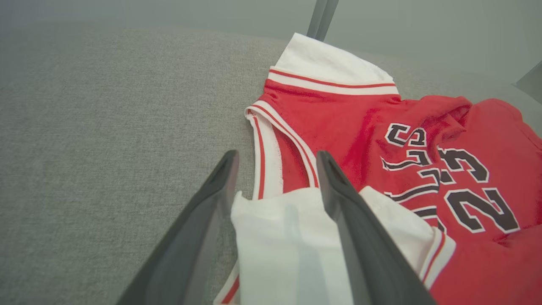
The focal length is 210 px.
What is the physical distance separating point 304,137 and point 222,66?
5.44 inches

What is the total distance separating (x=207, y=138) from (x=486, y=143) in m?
0.322

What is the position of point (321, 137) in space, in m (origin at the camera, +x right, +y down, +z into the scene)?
(0.047, -0.009, 0.197)

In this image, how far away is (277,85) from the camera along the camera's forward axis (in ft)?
0.739

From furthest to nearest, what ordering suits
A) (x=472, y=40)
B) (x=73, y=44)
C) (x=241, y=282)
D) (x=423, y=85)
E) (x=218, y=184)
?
(x=472, y=40)
(x=423, y=85)
(x=73, y=44)
(x=241, y=282)
(x=218, y=184)

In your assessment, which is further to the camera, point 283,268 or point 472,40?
point 472,40

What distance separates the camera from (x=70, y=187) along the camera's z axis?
0.451 feet

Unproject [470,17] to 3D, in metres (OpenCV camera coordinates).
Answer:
(0.654, -0.429, 0.643)

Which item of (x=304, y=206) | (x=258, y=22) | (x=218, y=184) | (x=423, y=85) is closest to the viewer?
(x=218, y=184)

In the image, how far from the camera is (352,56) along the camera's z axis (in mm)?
252

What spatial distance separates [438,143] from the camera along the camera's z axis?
0.680ft

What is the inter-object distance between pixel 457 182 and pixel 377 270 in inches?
8.36

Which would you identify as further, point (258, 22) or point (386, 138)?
point (258, 22)

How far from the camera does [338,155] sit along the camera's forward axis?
18.8cm

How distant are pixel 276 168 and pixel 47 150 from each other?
7.07 inches

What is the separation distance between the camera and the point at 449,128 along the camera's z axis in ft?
0.713

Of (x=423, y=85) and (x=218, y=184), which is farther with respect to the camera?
(x=423, y=85)

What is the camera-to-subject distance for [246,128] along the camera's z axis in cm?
19.5

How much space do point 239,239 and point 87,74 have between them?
9.19 inches

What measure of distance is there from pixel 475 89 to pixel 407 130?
0.325 meters

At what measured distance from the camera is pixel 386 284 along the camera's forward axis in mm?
53

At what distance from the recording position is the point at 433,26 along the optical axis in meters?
0.659

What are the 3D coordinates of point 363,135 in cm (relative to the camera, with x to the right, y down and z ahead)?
(9.1, -1.1, 20.6)
